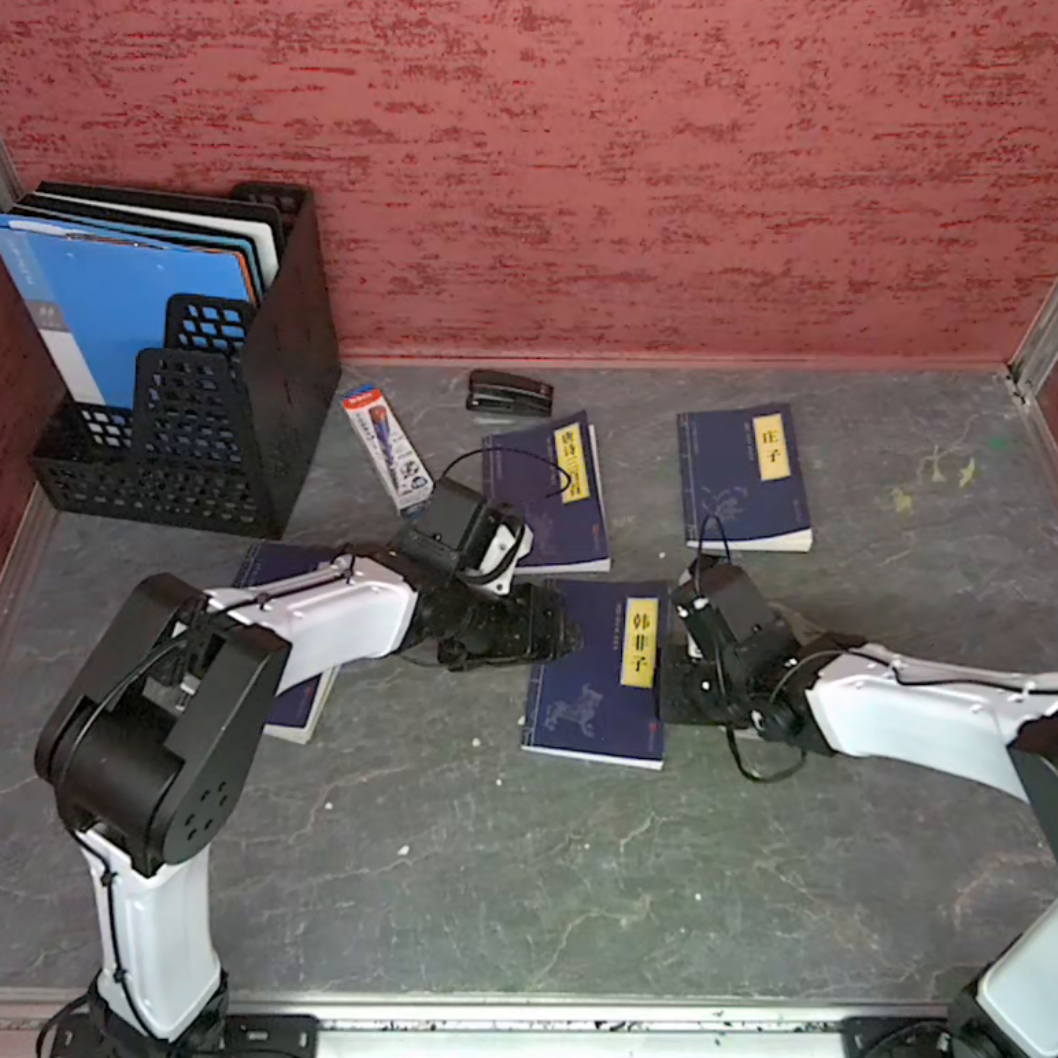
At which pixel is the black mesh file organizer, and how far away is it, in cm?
(226, 373), 86.7 cm
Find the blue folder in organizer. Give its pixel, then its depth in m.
(107, 304), 0.927 m
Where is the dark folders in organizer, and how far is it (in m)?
(254, 228), 0.917 m
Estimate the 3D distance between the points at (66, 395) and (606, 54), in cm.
66.1
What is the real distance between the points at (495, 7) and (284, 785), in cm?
73.5
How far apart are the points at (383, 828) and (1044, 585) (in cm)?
72.3
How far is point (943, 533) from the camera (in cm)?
108.5
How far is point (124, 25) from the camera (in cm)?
93.0
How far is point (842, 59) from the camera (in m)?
0.952
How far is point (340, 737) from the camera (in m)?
0.929
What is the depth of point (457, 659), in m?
0.883
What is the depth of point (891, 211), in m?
1.087
